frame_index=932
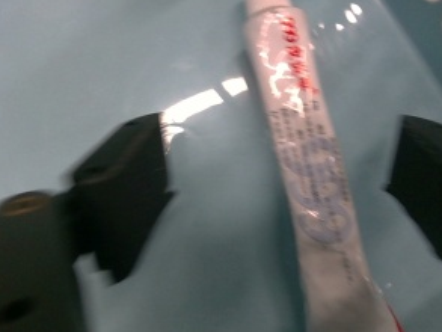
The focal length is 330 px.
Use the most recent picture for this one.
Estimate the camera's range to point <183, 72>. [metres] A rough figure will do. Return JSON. {"answer_m": 0.12}
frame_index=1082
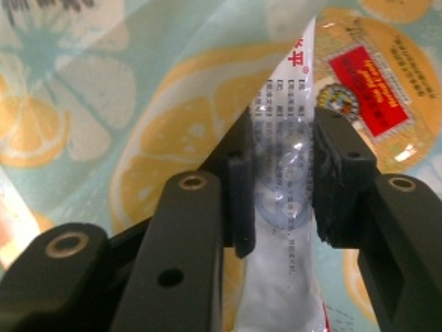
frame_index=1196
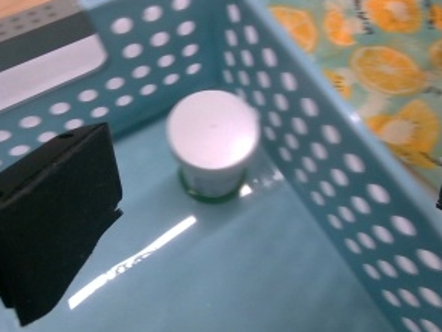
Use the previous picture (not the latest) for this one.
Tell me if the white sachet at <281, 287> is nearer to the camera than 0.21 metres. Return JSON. {"answer": true}
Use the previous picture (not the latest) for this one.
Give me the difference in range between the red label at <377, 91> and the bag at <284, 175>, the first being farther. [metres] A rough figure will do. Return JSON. {"answer_m": 0.03}
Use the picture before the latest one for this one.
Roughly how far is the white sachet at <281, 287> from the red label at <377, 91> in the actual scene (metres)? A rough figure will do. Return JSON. {"answer_m": 0.09}
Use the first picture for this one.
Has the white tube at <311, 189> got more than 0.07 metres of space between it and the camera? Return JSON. {"answer": true}
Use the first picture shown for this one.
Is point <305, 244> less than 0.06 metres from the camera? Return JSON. {"answer": false}
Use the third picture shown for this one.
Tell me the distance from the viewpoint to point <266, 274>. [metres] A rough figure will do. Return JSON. {"answer_m": 0.18}
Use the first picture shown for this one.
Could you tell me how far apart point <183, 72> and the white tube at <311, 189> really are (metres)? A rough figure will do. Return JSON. {"answer_m": 0.06}
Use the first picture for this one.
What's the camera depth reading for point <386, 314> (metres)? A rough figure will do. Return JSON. {"answer_m": 0.09}
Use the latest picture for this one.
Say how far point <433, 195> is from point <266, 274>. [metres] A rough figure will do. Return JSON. {"answer_m": 0.11}
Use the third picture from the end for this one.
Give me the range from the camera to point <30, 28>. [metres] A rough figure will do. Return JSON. {"answer_m": 0.12}
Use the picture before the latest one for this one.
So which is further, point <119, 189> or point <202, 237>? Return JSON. {"answer": "point <119, 189>"}
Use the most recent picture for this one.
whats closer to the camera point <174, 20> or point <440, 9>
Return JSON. {"answer": "point <174, 20>"}
